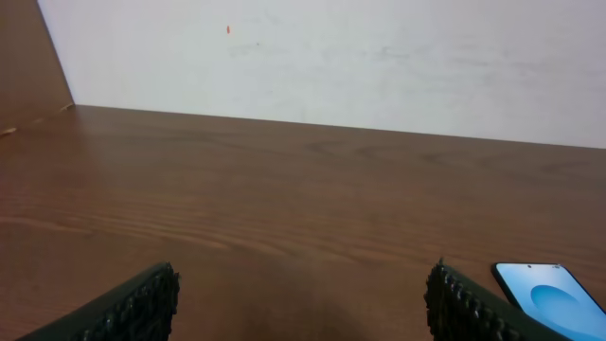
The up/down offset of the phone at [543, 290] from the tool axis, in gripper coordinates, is 15 centimetres down.
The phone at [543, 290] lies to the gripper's right.
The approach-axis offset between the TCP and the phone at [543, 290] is 14 centimetres.
